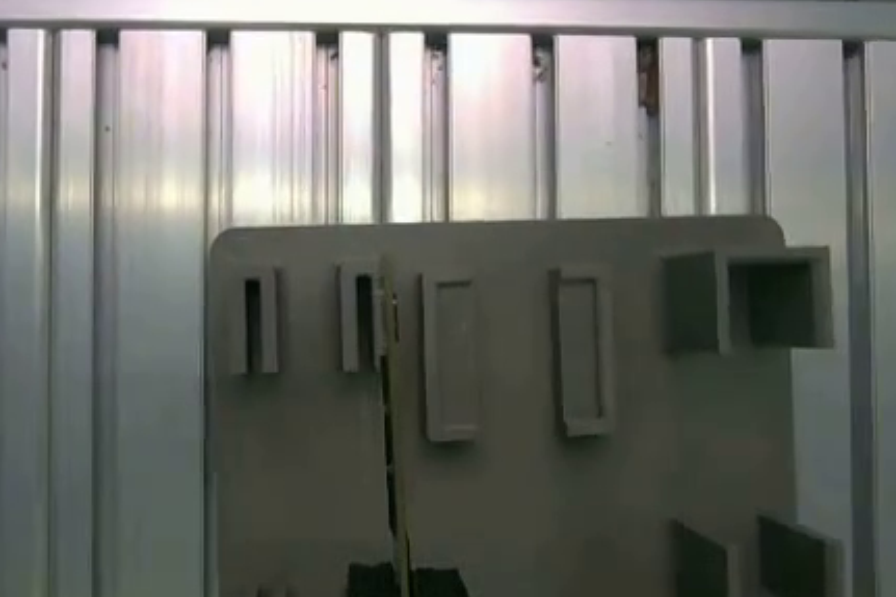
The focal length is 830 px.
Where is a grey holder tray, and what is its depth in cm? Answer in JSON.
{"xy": [597, 444], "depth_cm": 29.0}
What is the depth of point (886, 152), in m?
0.31
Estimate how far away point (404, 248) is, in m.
0.29
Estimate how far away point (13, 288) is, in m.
0.29
